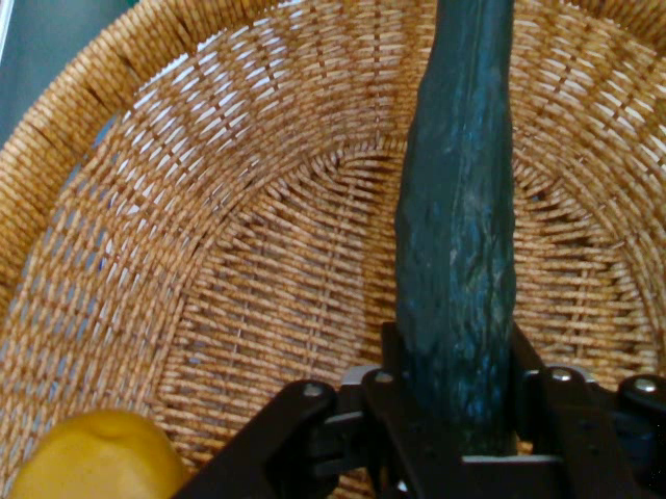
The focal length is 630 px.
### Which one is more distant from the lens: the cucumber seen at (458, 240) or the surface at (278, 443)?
the cucumber seen at (458, 240)

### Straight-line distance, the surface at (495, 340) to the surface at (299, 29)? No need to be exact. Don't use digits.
thirteen centimetres

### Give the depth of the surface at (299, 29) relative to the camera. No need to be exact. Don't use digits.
twenty-three centimetres

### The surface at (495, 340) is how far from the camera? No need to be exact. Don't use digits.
fifteen centimetres

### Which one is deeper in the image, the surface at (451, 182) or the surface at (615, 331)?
the surface at (615, 331)

